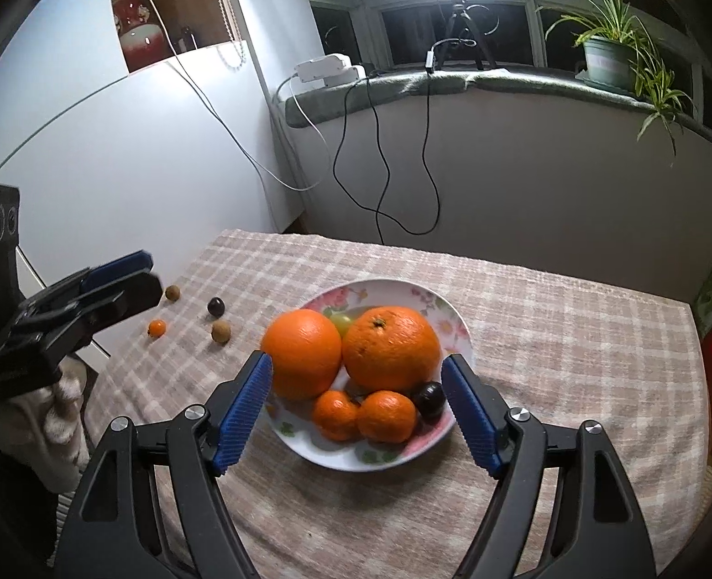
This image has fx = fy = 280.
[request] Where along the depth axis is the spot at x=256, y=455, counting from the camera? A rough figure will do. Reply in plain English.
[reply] That's 20 centimetres.
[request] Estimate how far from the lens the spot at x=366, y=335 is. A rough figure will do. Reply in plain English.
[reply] Roughly 20 centimetres.
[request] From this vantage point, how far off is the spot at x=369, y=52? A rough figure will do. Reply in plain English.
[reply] 91 centimetres from the camera.
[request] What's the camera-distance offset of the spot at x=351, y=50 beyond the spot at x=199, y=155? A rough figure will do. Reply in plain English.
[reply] It's 42 centimetres farther away.
